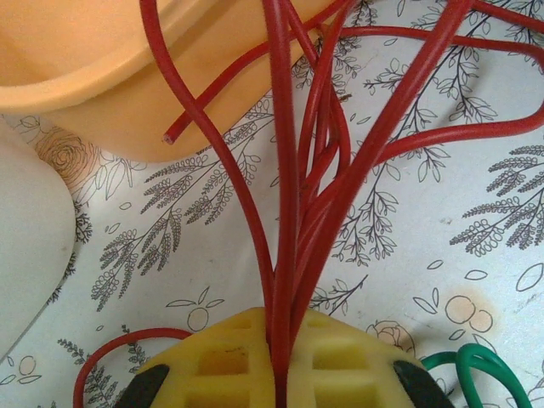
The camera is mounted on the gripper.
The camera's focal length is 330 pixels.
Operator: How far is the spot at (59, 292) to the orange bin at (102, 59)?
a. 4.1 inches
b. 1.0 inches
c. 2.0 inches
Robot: a. 4.1 inches
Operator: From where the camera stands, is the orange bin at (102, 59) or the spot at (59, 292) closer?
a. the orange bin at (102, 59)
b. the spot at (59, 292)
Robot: a. the orange bin at (102, 59)
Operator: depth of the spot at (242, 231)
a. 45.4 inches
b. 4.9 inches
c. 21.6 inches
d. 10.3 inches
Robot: b. 4.9 inches
